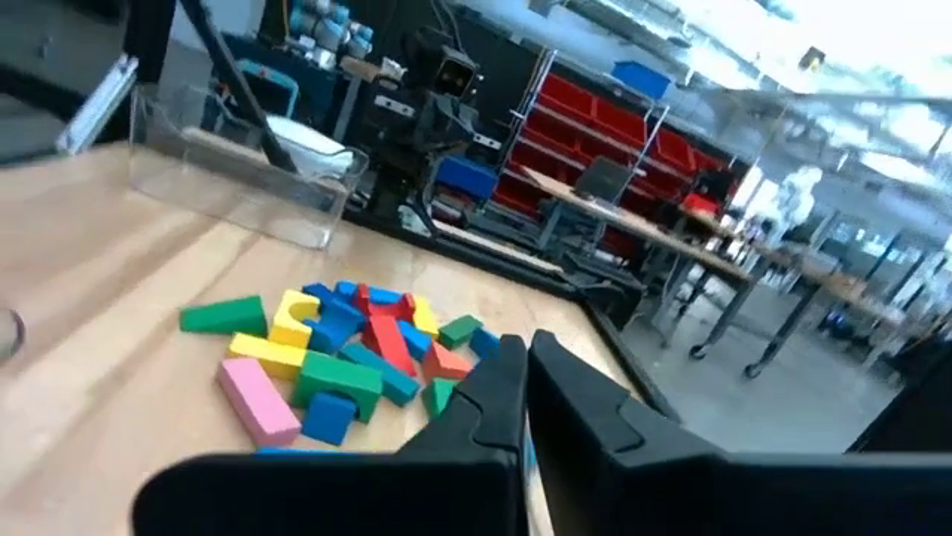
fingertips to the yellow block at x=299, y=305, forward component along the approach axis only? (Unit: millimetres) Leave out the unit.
280
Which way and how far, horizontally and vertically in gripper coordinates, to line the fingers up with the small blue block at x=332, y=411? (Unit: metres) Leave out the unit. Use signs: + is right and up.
[-0.111, -0.147]
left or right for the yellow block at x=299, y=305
left
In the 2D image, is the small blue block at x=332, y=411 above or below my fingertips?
Below.
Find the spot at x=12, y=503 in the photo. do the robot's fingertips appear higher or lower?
Higher.
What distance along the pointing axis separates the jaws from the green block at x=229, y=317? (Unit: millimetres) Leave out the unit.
245
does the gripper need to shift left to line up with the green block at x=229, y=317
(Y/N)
Y.
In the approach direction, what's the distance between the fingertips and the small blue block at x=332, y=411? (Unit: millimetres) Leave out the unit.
174
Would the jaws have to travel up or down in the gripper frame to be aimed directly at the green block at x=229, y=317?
down
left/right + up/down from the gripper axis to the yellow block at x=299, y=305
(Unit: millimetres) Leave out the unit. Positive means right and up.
[-167, -118]
